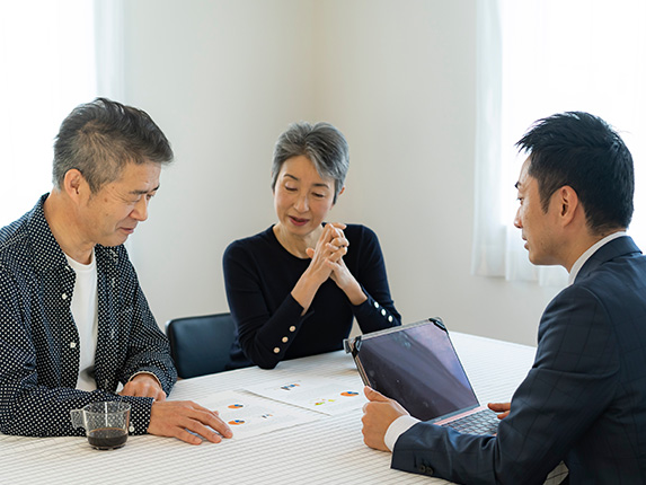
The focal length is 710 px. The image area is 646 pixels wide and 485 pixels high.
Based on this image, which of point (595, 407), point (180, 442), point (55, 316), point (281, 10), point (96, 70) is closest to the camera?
point (595, 407)

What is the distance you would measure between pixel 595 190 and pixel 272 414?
0.84 meters

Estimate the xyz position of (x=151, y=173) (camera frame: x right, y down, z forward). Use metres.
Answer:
(-0.41, -0.16, 1.69)

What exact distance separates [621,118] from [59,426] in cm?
239

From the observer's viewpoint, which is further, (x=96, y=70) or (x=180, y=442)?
(x=96, y=70)

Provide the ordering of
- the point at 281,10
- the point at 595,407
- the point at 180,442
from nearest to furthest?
the point at 595,407, the point at 180,442, the point at 281,10

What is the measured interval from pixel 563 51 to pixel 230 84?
6.00 feet

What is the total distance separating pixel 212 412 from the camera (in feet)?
4.99

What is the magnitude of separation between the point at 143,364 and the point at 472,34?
2.42 meters

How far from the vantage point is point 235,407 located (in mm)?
1669

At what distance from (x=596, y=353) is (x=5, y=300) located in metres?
1.20

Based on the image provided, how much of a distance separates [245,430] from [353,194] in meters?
2.85

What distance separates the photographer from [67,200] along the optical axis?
1.68m

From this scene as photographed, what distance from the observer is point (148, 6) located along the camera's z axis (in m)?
3.66

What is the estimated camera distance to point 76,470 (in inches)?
50.0

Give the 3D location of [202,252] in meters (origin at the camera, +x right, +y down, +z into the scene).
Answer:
(-0.67, 0.05, 3.96)

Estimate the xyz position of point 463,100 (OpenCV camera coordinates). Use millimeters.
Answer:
(700, -703, 3534)

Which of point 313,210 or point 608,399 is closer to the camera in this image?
point 608,399

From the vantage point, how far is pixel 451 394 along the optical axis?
1.64 metres

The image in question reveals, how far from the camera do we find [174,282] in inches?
152

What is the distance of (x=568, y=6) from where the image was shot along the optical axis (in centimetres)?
301

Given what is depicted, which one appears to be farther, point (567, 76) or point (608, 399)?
point (567, 76)

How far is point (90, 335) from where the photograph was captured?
5.94 ft
